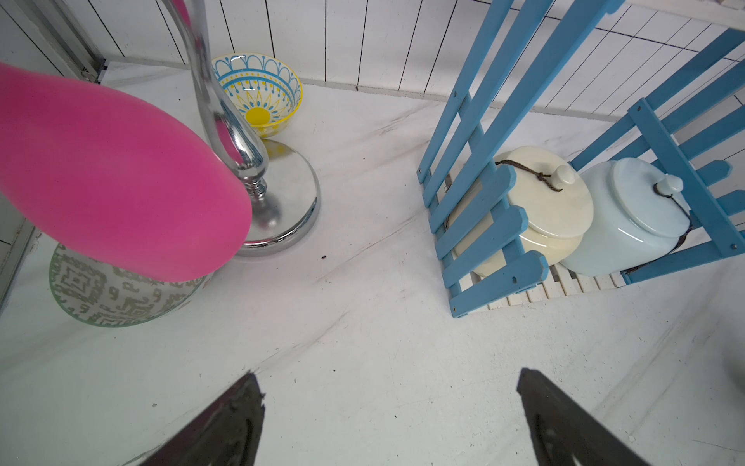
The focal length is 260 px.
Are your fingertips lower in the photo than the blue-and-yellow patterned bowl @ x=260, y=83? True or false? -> true
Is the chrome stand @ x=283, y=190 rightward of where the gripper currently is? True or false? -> false
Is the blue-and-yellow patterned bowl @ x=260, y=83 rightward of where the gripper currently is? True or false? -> false
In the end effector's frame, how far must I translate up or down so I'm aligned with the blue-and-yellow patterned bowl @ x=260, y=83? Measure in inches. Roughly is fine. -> up by 4 in
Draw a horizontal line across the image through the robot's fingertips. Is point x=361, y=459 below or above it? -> below
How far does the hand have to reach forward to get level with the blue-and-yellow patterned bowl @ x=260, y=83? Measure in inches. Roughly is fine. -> 14 in
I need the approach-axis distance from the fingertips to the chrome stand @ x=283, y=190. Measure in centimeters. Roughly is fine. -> 24 cm
